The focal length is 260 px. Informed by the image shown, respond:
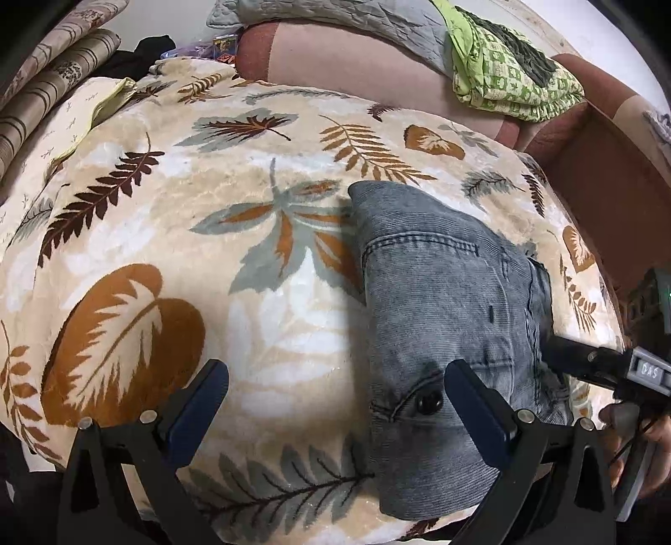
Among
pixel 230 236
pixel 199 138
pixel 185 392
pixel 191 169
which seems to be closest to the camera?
pixel 185 392

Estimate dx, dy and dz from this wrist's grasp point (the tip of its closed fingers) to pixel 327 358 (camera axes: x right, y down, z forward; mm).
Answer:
(-4, 9, 23)

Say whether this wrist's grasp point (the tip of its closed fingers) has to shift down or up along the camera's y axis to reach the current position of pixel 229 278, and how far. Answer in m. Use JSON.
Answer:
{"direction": "up", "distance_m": 0.041}

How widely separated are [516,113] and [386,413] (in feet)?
2.493

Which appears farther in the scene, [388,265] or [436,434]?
[388,265]

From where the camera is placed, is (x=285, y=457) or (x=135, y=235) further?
(x=135, y=235)

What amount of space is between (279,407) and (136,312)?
0.113 m

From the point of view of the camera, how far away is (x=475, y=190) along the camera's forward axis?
31.8 cm

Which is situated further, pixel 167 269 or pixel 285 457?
pixel 167 269

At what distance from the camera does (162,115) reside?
0.802 ft

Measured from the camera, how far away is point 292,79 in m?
0.441

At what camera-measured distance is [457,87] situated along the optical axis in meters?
0.411

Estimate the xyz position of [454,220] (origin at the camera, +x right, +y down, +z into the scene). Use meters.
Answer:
(0.088, -0.049, 0.169)

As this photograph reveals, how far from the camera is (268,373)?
0.141 meters

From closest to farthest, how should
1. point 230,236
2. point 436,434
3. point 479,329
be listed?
point 436,434, point 479,329, point 230,236

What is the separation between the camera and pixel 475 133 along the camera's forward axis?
50.4cm

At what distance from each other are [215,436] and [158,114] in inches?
15.73

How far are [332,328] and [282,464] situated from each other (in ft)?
0.298

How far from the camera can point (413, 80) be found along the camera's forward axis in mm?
436

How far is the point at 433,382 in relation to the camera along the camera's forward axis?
113 mm

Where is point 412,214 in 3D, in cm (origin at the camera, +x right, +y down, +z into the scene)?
(5.4, -5.0, 16.6)

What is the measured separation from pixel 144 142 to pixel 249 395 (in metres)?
0.317

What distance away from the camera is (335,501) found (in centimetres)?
11.3

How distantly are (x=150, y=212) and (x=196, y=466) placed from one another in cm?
20.1

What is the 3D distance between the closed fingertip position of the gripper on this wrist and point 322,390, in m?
0.030

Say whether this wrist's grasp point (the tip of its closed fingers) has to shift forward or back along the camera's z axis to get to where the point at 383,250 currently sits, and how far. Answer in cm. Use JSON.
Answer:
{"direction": "forward", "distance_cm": 2.4}

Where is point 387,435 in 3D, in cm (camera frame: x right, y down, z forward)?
(2.7, 7.4, 11.1)
